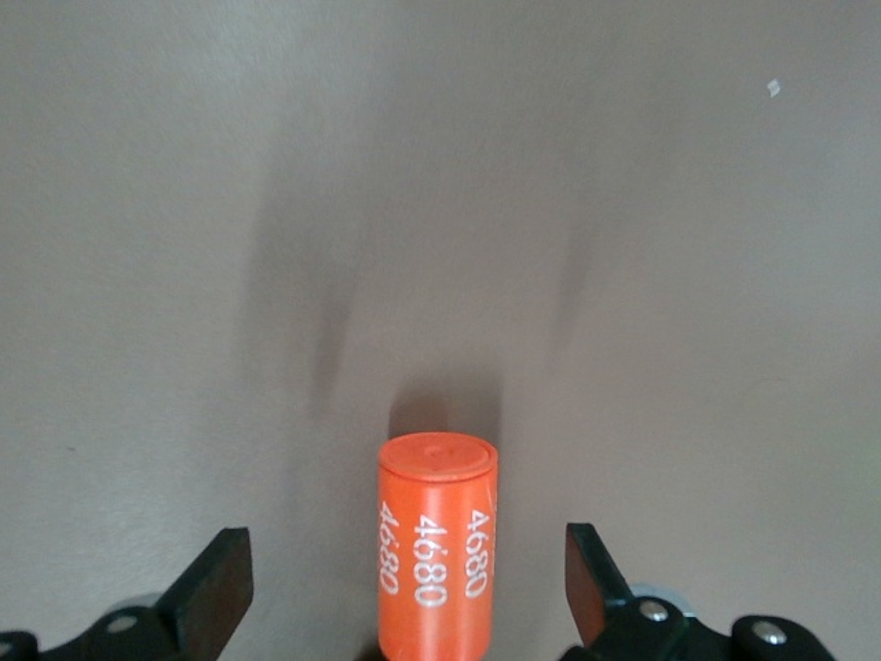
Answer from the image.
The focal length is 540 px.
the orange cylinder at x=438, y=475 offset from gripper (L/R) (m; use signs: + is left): -0.008
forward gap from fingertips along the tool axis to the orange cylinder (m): 0.026
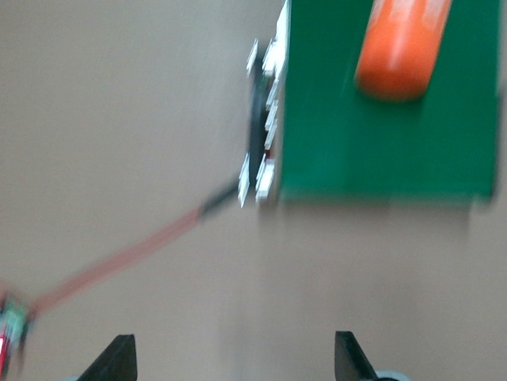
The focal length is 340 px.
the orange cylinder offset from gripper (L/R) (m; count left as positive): -0.096
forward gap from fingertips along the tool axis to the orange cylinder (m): 0.054
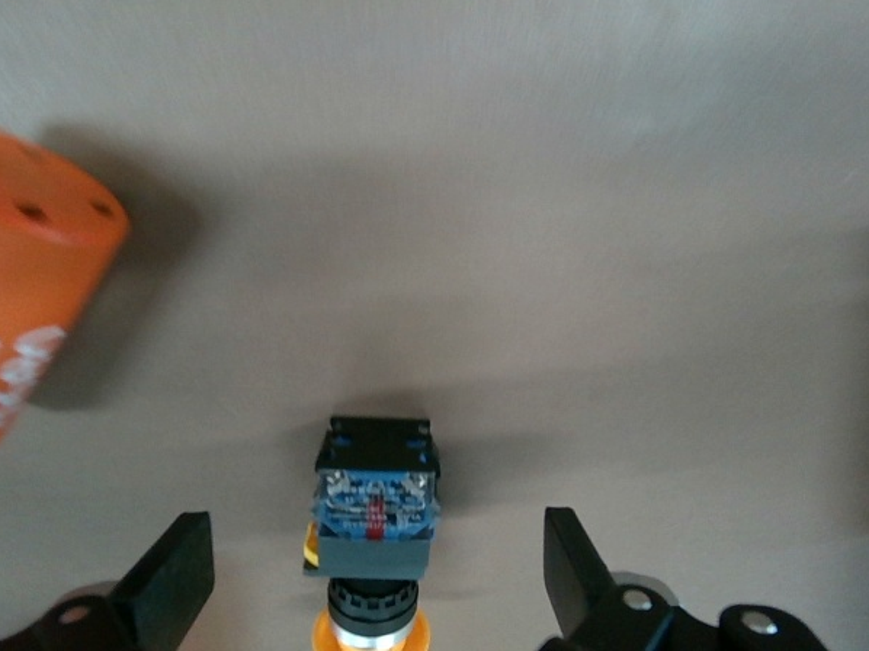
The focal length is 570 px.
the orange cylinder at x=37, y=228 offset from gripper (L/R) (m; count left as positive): +0.072
